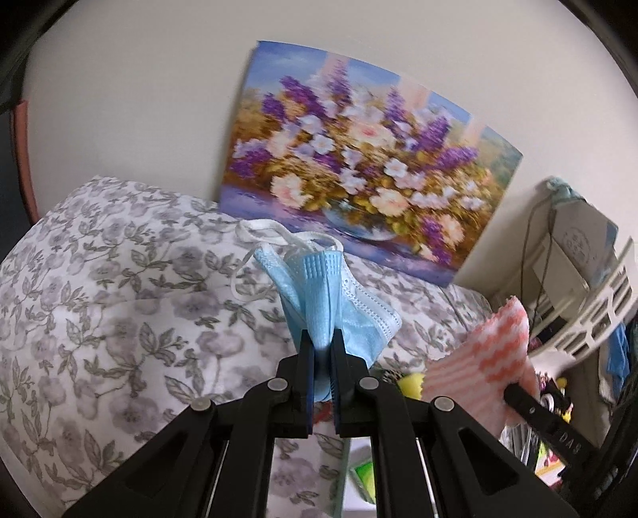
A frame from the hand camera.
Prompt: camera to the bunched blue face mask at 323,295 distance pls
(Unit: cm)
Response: 11.3

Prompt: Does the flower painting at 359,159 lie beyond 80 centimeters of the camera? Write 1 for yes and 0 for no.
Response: 0

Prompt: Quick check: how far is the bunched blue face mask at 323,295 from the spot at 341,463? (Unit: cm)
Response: 27.8

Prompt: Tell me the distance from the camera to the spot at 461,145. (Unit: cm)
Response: 37.8

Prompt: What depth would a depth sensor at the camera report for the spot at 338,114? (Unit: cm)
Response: 38.4

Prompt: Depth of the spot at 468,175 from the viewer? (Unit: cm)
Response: 41.1

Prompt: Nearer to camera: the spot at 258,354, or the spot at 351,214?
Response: spot at 258,354

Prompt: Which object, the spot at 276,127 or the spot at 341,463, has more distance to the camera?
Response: spot at 276,127

